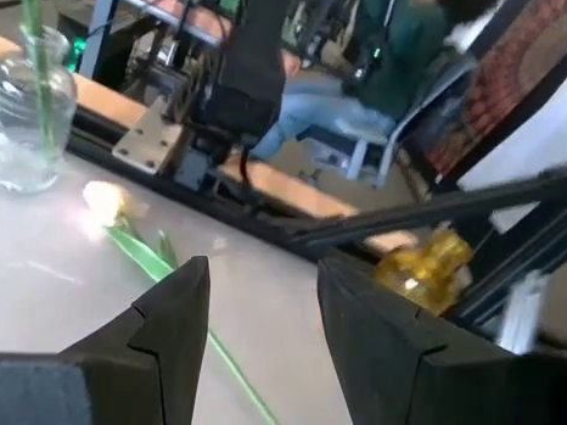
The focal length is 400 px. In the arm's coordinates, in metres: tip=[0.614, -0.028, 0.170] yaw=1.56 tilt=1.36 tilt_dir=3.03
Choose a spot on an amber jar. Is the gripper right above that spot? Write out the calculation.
Amber jar: at (430, 267)
Where the gripper would land: below the image
Gap right in the image ≈ 0.199 m
Gap up in the image ≈ 0.166 m
Image right, in the arm's axes = (cos(yaw), sin(yaw)) = (cos(1.56), sin(1.56)) = (0.011, 1.000)
Image up, in the arm's axes = (-sin(yaw), cos(yaw)) = (-1.000, 0.011)
Move = gap right × image right + gap up × image up = 0.199 × (0.011, 1.000) + 0.166 × (-1.000, 0.011) = (-0.164, 0.201) m
Goal = tip + move = (0.614, -0.028) + (-0.164, 0.201) = (0.450, 0.173) m
Length of the move = √((-0.164)² + 0.201²) = 0.259 m
Lined up (within 0.02 m)? 0.259 ≥ 0.02, so no
